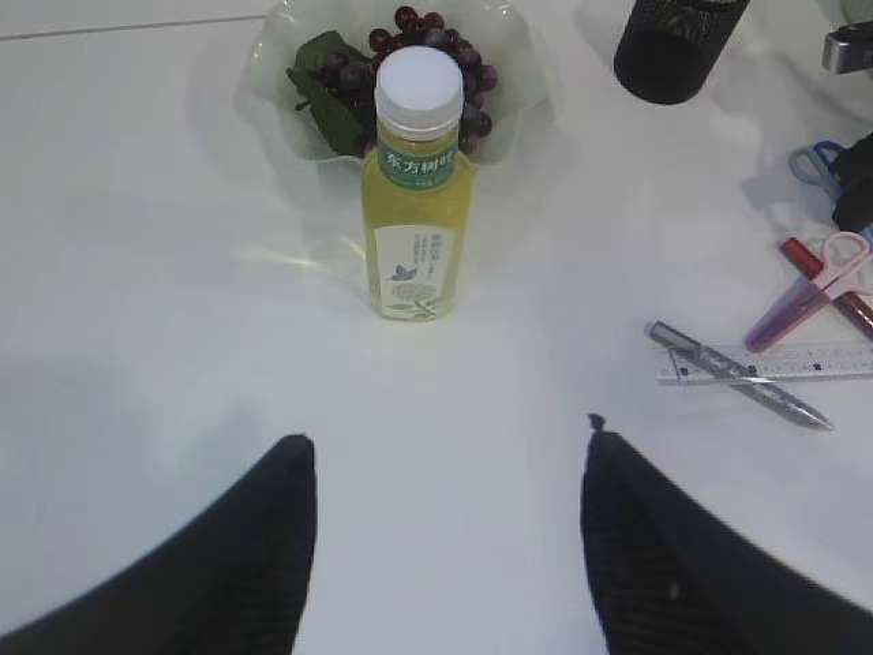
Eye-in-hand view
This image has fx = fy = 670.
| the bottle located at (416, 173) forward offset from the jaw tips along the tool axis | 9 inches |
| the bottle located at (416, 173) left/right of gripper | left |
